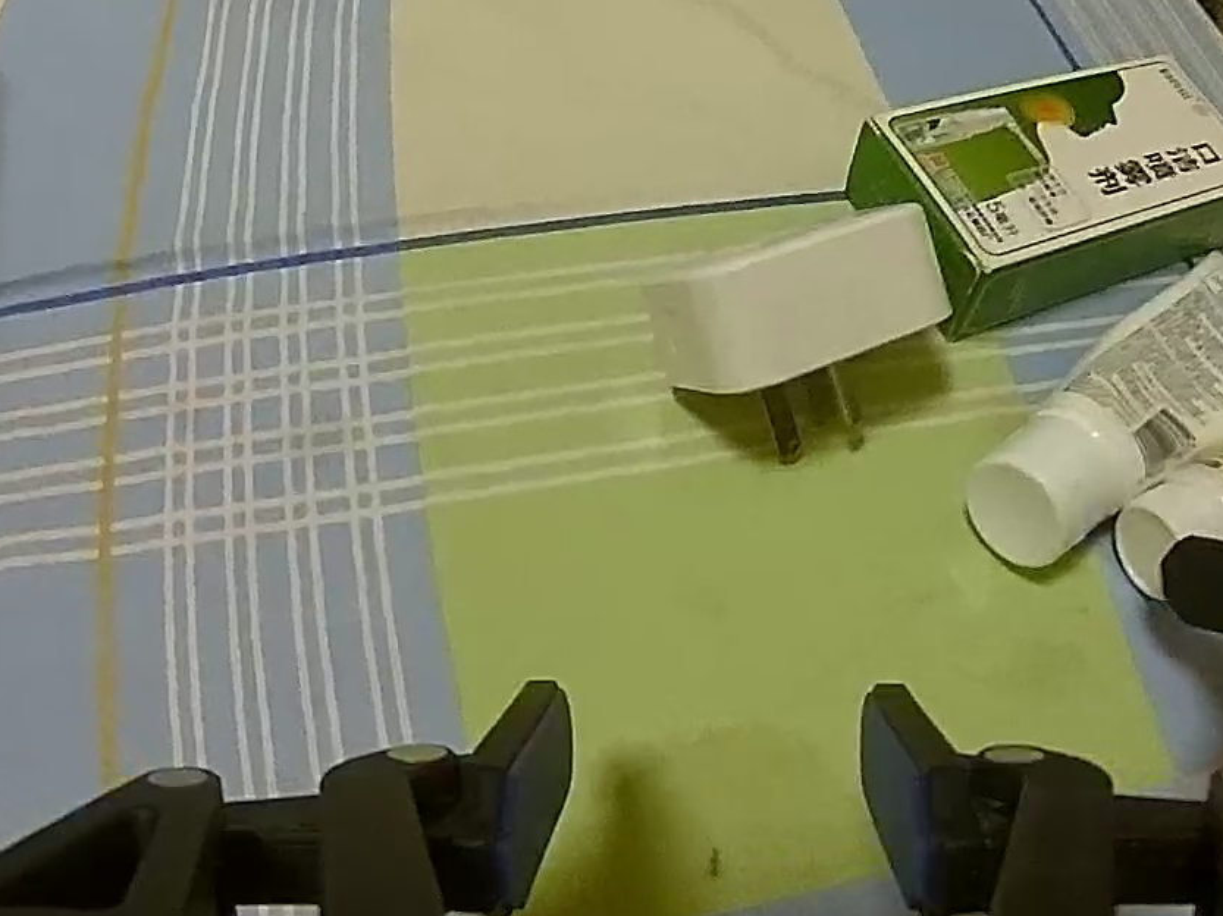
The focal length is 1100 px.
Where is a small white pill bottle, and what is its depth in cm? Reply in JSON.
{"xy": [1217, 499], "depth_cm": 22.9}
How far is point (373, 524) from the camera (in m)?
0.230
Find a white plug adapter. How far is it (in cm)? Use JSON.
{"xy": [800, 313], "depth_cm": 21.9}
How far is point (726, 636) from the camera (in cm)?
22.7
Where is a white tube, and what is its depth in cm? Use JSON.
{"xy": [1145, 404], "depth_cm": 25.0}
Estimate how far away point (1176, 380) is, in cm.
26.5
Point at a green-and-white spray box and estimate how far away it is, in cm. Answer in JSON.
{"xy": [1063, 191], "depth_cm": 26.8}
